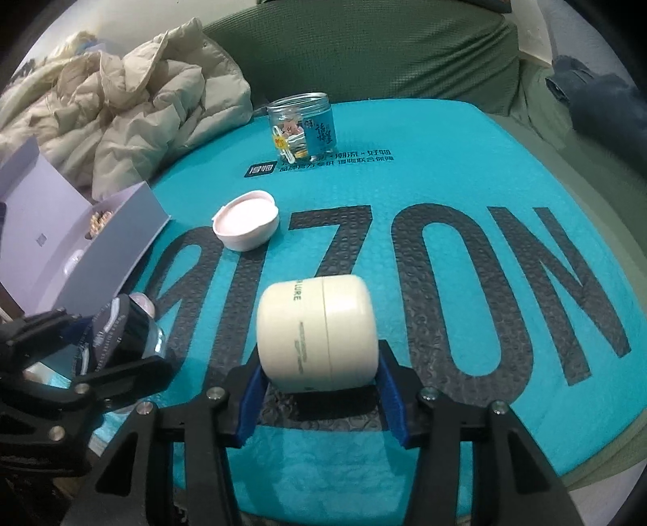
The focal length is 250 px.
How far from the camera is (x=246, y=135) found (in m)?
0.408

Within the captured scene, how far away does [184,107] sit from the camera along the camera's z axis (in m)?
0.361

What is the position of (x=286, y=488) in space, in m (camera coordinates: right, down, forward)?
(-0.017, 0.102, 0.089)

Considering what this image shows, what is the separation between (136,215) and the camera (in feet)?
0.668

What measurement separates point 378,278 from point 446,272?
0.048 metres

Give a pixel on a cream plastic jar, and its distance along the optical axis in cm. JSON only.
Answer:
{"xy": [317, 333], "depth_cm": 8.9}

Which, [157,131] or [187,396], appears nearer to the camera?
[187,396]

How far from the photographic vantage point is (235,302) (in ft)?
0.555

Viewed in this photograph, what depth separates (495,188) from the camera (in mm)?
201

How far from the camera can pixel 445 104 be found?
1.178ft

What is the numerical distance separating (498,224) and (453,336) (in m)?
0.121

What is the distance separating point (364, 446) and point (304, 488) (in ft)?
0.120

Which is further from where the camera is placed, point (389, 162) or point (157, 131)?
point (157, 131)

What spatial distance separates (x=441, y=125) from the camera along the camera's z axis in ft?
0.995

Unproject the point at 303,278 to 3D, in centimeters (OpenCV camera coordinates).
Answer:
(-1.2, -0.1, 17.2)

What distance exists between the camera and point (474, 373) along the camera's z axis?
11.0cm

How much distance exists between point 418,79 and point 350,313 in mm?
621

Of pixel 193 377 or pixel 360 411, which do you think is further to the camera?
pixel 193 377
